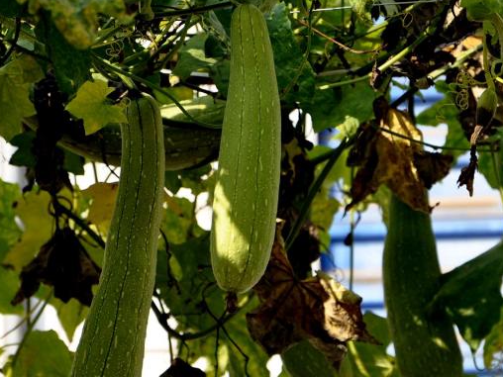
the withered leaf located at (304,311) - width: 11 cm
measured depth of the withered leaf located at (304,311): 211 cm
